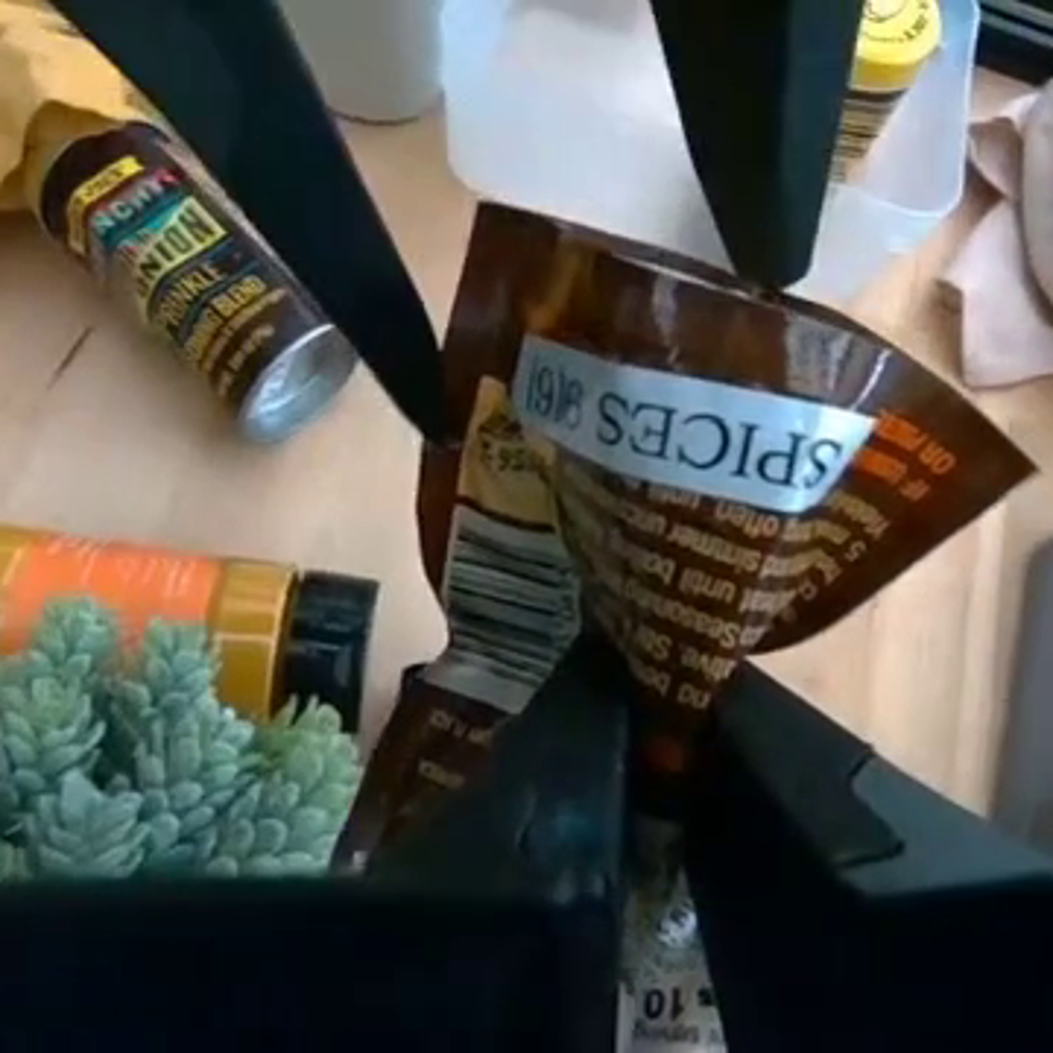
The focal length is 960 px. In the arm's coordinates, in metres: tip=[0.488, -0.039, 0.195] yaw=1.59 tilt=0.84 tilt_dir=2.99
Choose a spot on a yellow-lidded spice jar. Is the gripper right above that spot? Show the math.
Yellow-lidded spice jar: pixel (876, 86)
Going straight down, the gripper lands at: (629, 687)
Gap right in the image: about 0.108 m
Gap up in the image: about 0.218 m
Image right, in the arm's axes = (cos(yaw), sin(yaw)) = (cos(1.59), sin(1.59)) = (-0.019, 1.000)
Image up, in the arm's axes = (-sin(yaw), cos(yaw)) = (-1.000, -0.019)
Move = gap right * image right + gap up * image up = 0.108 * (-0.019, 1.000) + 0.218 * (-1.000, -0.019) = (-0.220, 0.104) m
Goal = tip + move = (0.488, -0.039) + (-0.220, 0.104) = (0.268, 0.065) m
Length of the move = sqrt((-0.220)^2 + 0.104^2) = 0.243 m
Lined up (within 0.02 m)? 0.243 >= 0.02, so no
